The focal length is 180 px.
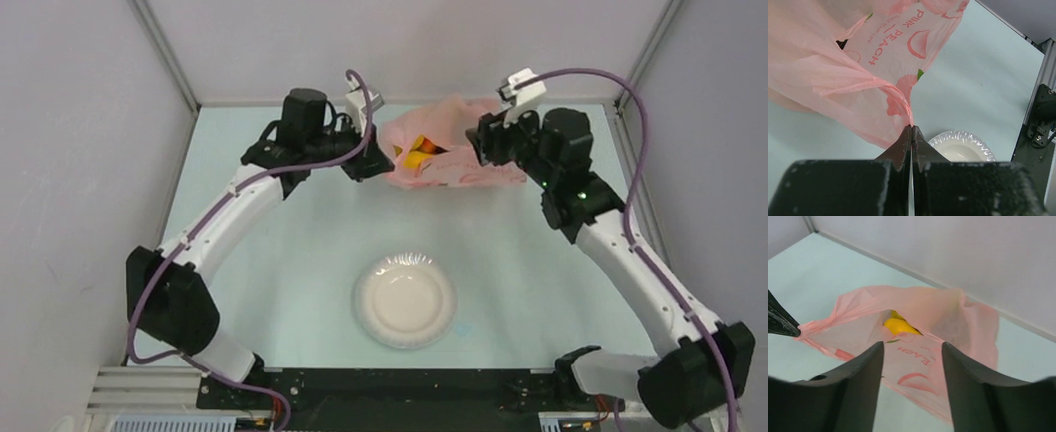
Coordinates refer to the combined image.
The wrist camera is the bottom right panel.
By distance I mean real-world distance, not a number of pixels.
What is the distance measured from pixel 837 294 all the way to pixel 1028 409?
2.042ft

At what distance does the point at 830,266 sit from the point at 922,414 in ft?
1.923

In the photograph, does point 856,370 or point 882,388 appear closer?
point 856,370

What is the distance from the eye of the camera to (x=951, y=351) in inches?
4.71

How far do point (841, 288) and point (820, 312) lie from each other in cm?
11.2

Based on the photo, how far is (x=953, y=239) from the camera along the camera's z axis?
489 millimetres

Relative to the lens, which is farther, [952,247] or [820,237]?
[820,237]

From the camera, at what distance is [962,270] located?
1.791ft

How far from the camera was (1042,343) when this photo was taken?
1.742 feet

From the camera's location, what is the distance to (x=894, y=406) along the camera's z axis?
0.419 meters

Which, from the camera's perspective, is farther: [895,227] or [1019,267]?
[895,227]

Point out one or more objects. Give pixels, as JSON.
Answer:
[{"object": "bag", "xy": [956, 319]}]

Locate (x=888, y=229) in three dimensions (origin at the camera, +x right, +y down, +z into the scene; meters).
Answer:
(-0.078, -0.299, 0.579)

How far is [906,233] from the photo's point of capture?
1.823ft

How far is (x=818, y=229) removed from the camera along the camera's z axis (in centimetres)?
77.8

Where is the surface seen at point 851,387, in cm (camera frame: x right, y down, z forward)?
(-2.6, 2.8, 7.6)

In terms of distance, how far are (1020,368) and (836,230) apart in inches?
31.87

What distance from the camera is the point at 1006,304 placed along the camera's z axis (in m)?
0.556
